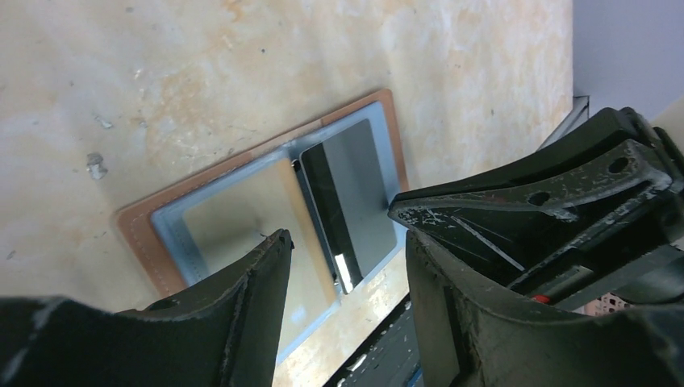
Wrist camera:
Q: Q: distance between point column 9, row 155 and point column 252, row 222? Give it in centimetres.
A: About 8.2 centimetres.
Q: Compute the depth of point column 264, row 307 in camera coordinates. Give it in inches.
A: About 4.0 inches.
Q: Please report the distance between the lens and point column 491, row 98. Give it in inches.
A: About 12.9 inches.
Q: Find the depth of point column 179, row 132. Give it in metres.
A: About 0.136 metres.
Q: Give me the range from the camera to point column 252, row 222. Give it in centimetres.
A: About 15.5 centimetres.
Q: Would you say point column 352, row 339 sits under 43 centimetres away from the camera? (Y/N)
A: Y.
